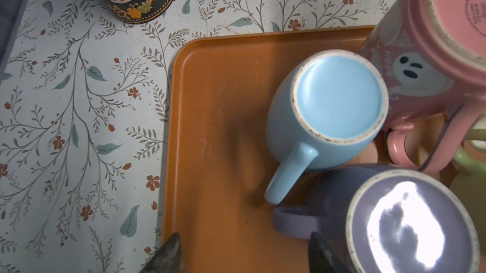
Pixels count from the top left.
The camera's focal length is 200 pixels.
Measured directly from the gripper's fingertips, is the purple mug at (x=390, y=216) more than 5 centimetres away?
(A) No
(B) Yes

B

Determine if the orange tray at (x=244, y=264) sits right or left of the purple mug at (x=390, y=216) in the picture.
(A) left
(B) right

A

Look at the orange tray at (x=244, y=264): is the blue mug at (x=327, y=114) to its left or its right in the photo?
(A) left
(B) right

B

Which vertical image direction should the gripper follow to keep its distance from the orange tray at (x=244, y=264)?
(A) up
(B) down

A

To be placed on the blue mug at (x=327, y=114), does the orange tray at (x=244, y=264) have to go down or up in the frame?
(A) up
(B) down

A

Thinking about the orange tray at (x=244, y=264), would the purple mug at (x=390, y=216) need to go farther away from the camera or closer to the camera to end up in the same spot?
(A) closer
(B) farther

B

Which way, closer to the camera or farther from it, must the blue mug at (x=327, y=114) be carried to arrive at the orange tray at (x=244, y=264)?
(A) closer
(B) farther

B

